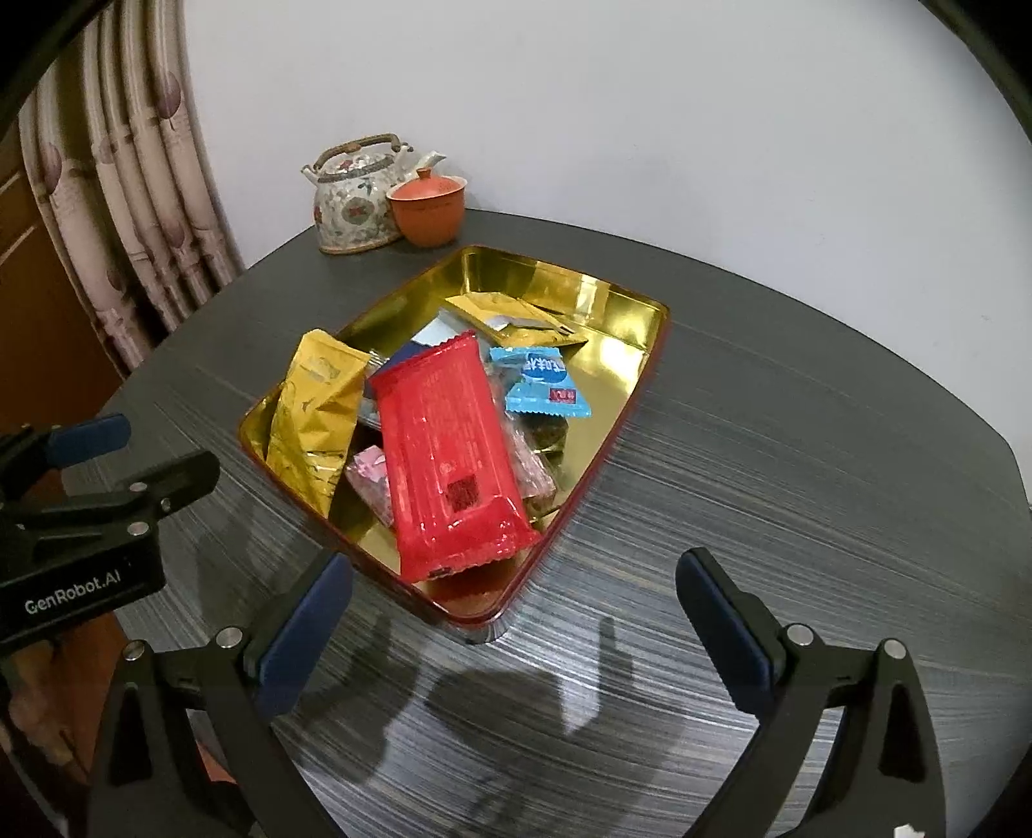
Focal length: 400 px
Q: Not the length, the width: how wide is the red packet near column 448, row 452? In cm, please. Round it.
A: roughly 6 cm
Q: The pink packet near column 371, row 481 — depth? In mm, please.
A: roughly 191 mm
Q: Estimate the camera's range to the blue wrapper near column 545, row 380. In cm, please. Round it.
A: roughly 21 cm
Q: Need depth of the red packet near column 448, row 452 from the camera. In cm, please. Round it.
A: roughly 17 cm
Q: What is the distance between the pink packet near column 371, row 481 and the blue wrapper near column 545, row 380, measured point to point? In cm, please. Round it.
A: roughly 10 cm
